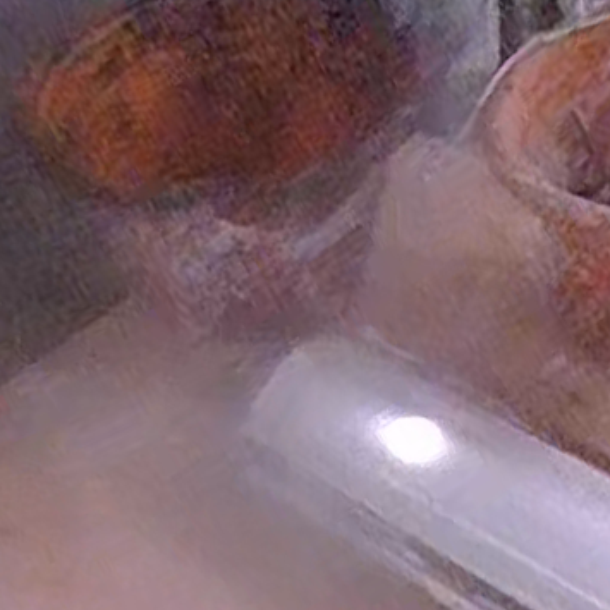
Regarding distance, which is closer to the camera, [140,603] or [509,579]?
[509,579]

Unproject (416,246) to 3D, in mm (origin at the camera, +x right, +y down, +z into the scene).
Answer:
(80, -41, 813)

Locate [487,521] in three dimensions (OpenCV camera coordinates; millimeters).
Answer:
(95, 113, 578)

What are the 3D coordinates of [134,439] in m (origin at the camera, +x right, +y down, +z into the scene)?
(-0.104, 0.083, 0.702)

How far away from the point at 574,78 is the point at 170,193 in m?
0.320

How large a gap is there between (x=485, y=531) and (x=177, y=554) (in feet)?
0.591

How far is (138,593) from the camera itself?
0.633m

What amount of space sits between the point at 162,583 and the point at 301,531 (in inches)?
3.35

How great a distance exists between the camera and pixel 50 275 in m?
0.952

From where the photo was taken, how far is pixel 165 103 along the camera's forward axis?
85.0cm

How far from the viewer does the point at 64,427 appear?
0.728 m

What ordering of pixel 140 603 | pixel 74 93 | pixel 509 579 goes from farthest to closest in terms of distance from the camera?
pixel 74 93
pixel 140 603
pixel 509 579

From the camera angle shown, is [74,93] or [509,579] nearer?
[509,579]

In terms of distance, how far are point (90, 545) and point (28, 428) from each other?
0.364 ft

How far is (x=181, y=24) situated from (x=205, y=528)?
355 mm

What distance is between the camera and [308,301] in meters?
0.763

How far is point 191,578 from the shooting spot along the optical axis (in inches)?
24.79

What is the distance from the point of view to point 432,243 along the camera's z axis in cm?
81.1

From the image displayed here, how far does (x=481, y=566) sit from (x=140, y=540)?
0.672ft

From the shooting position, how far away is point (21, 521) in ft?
2.224

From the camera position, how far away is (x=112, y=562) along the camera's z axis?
649mm

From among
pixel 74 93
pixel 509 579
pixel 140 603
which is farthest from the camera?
pixel 74 93
